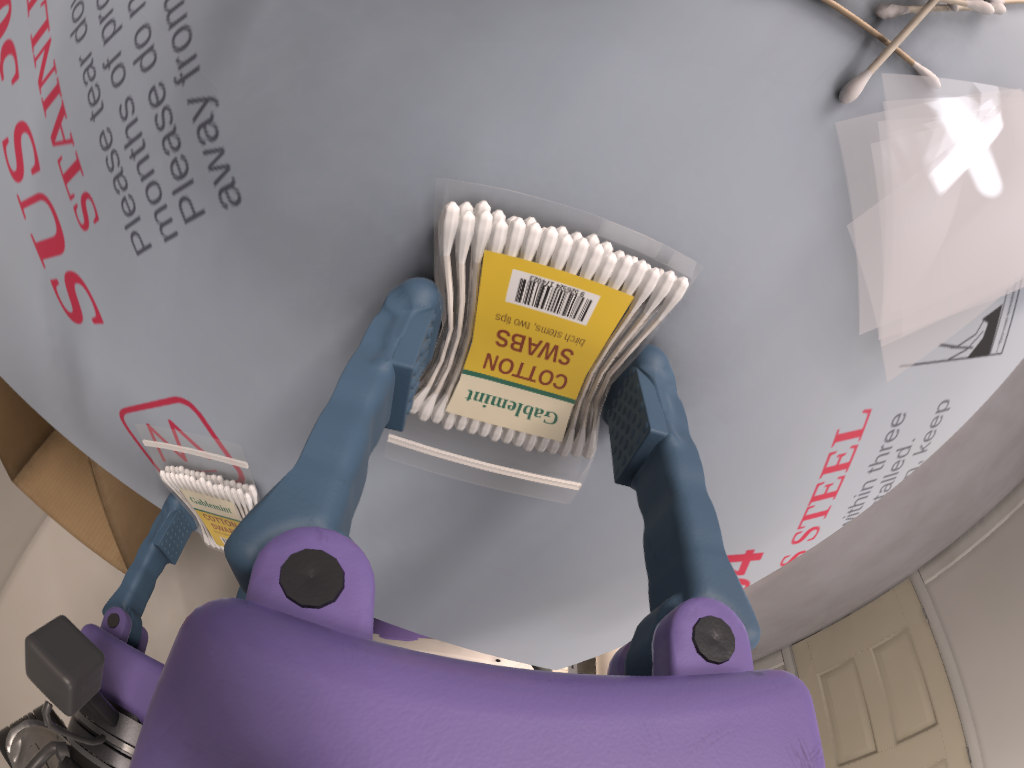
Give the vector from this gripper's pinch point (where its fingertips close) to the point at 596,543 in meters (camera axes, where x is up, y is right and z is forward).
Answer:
(-0.089, 0.037, 0.067)

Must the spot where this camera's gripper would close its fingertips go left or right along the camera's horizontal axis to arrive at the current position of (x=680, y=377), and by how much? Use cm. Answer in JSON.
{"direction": "right", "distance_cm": 5.3}

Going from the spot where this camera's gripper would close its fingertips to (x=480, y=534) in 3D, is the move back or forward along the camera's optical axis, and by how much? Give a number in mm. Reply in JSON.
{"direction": "forward", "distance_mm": 67}

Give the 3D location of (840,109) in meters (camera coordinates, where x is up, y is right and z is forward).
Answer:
(0.080, 0.095, 0.083)

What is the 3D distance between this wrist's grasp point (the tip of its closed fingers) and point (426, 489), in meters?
0.09

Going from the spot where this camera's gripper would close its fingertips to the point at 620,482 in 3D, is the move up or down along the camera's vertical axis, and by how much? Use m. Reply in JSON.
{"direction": "down", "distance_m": 0.037}

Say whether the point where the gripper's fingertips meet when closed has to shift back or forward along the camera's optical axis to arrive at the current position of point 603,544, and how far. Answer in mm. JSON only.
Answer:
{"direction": "forward", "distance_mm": 68}

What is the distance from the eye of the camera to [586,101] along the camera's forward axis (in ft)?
0.31

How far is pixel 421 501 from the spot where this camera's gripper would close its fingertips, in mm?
95

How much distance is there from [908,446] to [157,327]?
14.18 inches

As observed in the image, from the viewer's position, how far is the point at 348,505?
71mm

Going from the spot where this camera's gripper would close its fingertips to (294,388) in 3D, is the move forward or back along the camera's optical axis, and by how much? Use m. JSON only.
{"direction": "forward", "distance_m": 0.020}

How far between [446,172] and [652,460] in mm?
93

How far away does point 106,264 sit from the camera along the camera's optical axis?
0.402 feet

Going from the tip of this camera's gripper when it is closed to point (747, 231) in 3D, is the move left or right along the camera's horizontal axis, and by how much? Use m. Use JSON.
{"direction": "right", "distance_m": 0.064}

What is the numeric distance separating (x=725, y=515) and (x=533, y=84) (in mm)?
195

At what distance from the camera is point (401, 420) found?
106 mm

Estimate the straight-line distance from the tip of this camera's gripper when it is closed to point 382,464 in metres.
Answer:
0.09

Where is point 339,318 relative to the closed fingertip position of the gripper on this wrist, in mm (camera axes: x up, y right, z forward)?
(12, -62, 0)

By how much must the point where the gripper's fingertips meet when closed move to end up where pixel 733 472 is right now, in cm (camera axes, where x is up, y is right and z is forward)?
(-4.8, 9.1, 3.4)
